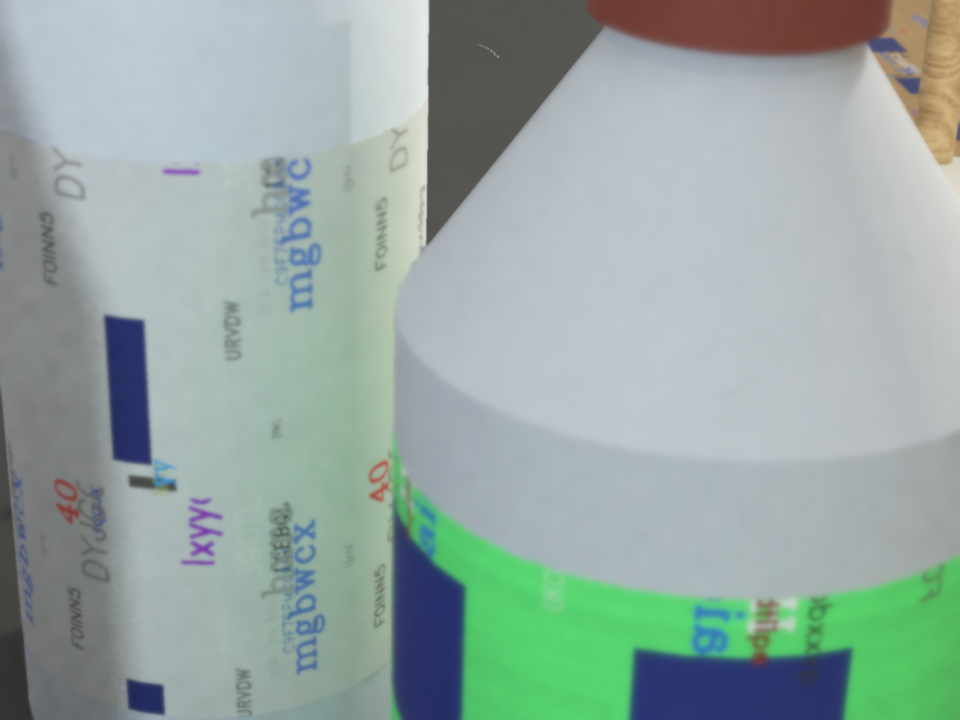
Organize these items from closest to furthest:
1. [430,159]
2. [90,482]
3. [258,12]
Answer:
[258,12], [90,482], [430,159]

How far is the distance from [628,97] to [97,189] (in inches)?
3.66

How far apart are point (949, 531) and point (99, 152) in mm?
121

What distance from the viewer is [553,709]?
199 millimetres

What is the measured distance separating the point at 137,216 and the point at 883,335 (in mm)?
110

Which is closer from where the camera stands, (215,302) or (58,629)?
(215,302)

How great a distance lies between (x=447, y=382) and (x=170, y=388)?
0.084 meters

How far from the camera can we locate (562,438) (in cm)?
18.6

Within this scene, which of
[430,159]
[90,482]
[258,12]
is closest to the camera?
[258,12]

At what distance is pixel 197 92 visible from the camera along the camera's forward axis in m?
0.251

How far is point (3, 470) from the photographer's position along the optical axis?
388 mm

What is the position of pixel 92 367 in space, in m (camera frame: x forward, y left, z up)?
(0.271, 0.052, -0.001)

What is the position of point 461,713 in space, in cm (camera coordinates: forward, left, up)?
(20.8, 0.2, -3.7)

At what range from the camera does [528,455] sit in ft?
0.619

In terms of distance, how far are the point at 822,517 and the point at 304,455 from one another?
0.109m

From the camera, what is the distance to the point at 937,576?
19.5cm

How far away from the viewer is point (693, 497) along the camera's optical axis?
184 millimetres

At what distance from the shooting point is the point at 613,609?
0.191 m

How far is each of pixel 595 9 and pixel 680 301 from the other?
31 mm

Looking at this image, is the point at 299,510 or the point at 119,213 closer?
the point at 119,213

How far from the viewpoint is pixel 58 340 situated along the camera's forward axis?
10.70 inches

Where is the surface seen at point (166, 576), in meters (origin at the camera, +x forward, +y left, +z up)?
(0.282, 0.044, -0.031)
